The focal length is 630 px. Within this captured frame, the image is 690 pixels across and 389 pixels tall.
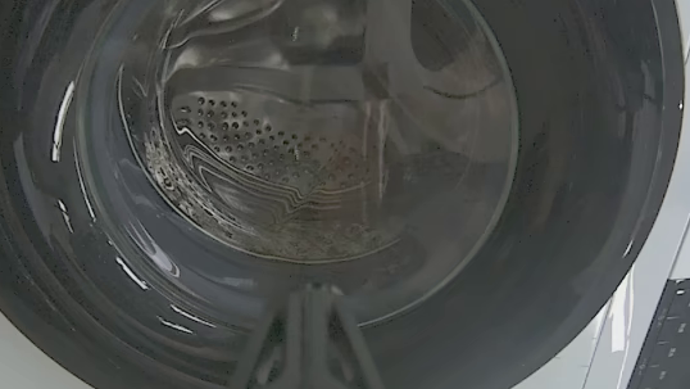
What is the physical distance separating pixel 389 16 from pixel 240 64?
0.378 ft

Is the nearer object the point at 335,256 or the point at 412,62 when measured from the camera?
the point at 412,62

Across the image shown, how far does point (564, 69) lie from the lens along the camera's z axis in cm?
39.9

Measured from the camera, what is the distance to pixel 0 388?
0.565 m

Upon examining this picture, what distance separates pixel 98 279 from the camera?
0.475 metres

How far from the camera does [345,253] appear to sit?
1.740 feet

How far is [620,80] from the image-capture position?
15.43 inches

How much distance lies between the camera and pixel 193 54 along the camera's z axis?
0.478m

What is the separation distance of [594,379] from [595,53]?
0.983 feet

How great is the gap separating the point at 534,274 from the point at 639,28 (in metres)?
0.173

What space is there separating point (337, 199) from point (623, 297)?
0.241 m

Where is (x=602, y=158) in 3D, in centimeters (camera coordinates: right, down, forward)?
(16.3, -2.2, 41.5)

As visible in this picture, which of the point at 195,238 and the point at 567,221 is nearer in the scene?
the point at 567,221

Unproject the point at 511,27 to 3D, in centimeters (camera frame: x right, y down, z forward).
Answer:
(10.0, -10.0, 40.1)

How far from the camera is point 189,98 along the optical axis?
19.33 inches

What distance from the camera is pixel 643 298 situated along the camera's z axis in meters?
0.508

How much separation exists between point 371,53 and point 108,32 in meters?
0.181

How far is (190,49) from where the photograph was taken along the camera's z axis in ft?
1.563

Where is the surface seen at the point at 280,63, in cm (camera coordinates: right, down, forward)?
(-4.8, -9.5, 47.6)

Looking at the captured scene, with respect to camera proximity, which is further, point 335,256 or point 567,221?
point 335,256

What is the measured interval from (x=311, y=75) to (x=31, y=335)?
0.964ft
